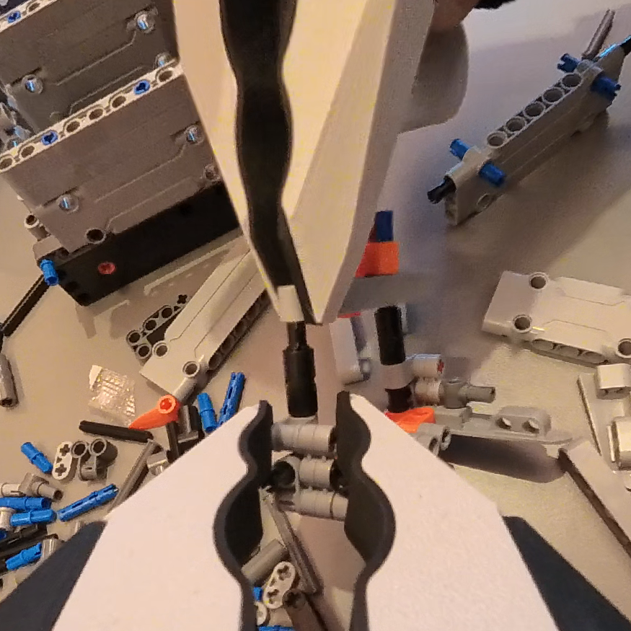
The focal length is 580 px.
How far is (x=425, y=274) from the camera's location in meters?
0.225

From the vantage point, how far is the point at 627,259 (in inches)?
8.21

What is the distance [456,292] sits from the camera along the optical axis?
0.218m

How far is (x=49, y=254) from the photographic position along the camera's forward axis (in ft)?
0.760

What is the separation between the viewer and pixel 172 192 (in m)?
0.225

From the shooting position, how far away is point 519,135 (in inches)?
8.57
